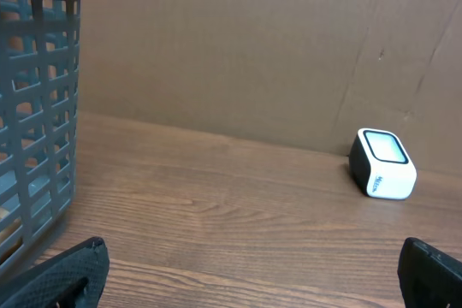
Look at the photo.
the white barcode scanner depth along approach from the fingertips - 0.348 metres.
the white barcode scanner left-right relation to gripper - Right.
